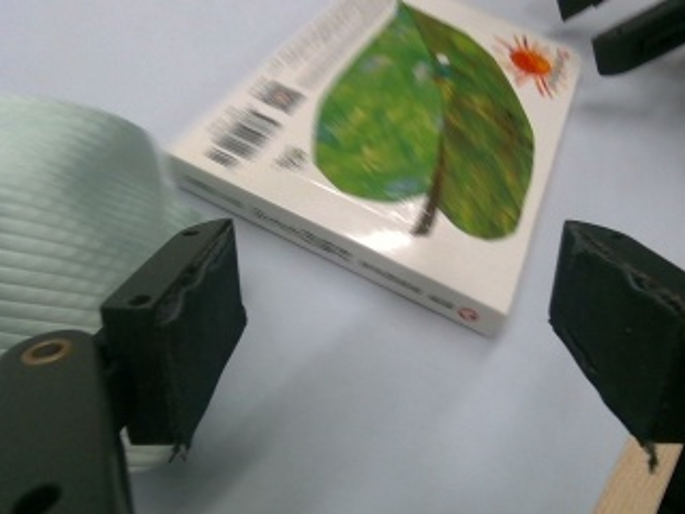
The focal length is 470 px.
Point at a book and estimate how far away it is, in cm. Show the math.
Pixel: (375, 146)
Opposite edges: (264, 63), (541, 199)
Span in the image = √((541 − 264)² + (199 − 63)²) = 309 px
Physical span ≈ 12.4 cm
Depth = focal length × physical span ÷ span in the image = 470 × 12.4 ÷ 309 = 18.9 cm
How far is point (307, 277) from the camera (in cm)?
15.9
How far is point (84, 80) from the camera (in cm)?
19.2
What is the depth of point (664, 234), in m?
0.197
